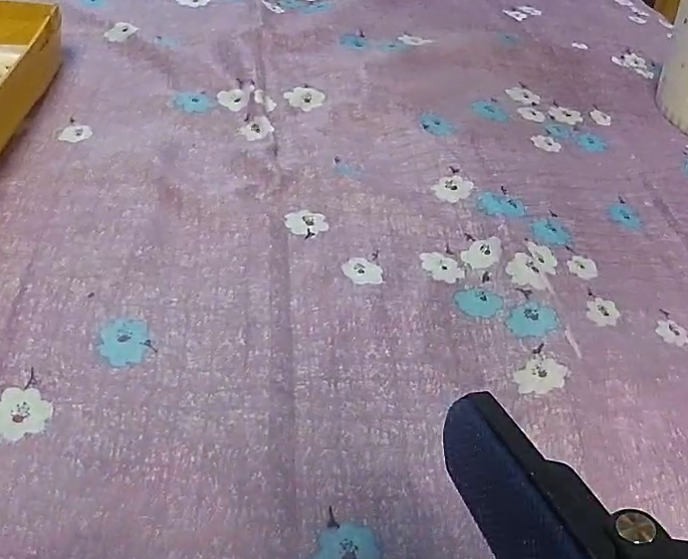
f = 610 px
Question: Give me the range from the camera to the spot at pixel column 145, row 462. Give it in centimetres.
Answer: 19.2 centimetres

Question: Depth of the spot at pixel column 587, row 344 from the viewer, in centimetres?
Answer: 26.6 centimetres

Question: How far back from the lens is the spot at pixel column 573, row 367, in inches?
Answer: 10.0 inches

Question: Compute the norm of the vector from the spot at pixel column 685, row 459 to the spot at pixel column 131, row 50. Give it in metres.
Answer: 0.397 metres

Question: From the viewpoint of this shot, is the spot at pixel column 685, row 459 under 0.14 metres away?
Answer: nope

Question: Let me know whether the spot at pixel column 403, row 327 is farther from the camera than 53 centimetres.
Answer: nope

